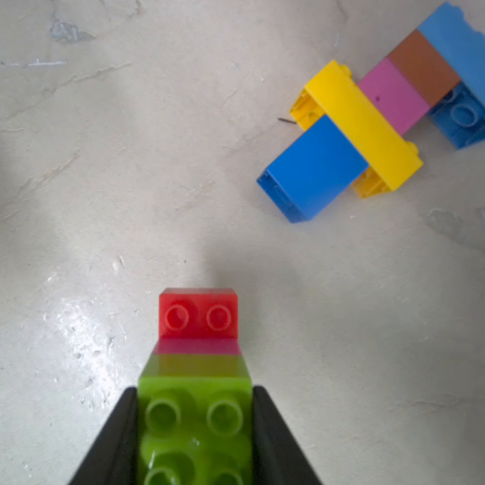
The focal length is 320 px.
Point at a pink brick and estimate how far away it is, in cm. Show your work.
Position in the image: (384, 85)
Opposite edges: (371, 70), (416, 122)
Apparent span = sqrt((416 - 371)**2 + (122 - 70)**2) = 69 px
Physical span ~ 3.1 cm
Depth = focal length * physical span / apparent span = 320 * 3.1 / 69 = 14.4 cm
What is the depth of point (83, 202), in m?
0.187
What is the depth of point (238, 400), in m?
0.084
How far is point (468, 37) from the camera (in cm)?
15.1
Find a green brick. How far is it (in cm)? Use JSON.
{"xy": [193, 388], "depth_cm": 8.5}
